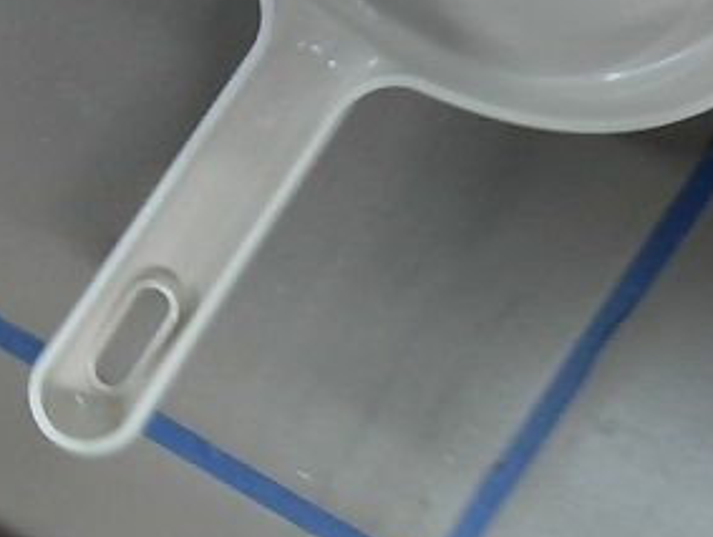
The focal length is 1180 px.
how far apart point (44, 329) and point (79, 220)
Answer in inches. 1.5 inches
Need depth of point (66, 202) from the camera. Answer in inches. 15.2 inches
Give the depth of point (547, 240) relative to the camera. Answer in inches. 14.9 inches
